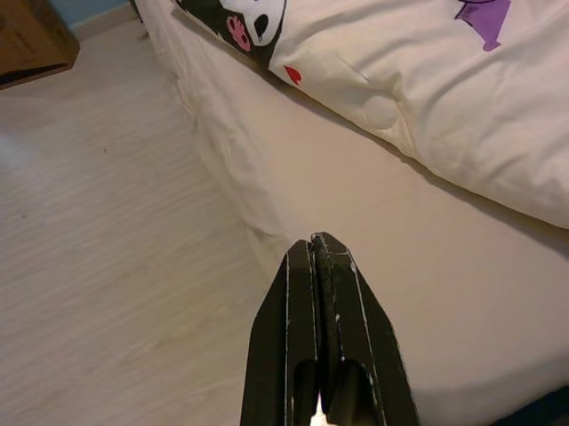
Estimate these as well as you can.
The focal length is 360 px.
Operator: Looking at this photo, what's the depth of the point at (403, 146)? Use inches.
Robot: 12.2 inches.
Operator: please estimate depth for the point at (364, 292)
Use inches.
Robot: 3.0 inches.
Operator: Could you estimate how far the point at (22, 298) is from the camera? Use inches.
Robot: 32.8 inches.
